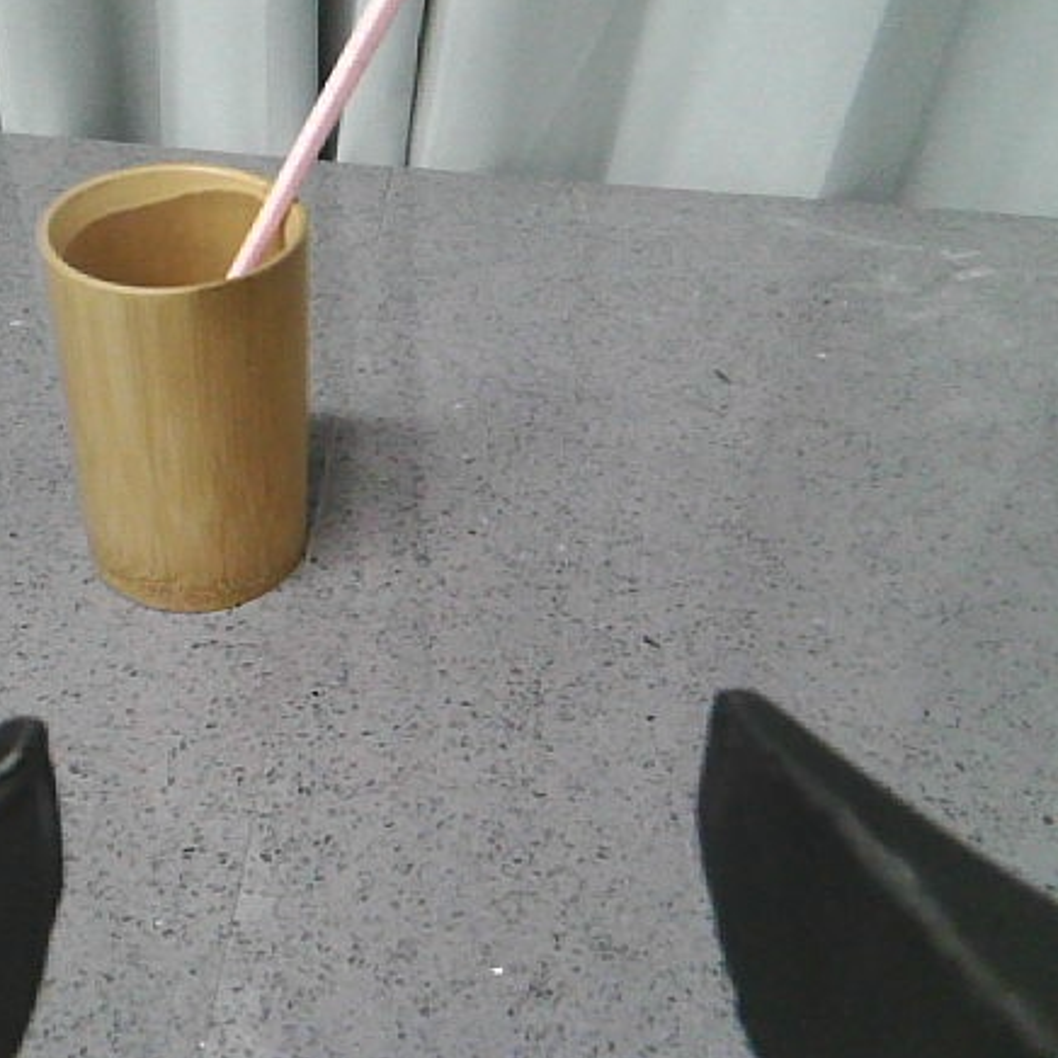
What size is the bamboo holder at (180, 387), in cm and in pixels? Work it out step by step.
Real size ≈ 14.7 cm
Edge pixels: (173, 166), (173, 607)
Apparent size = 607 - 166 = 441 px
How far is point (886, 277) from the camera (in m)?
0.616
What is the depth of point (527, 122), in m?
0.691
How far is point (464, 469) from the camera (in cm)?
48.1
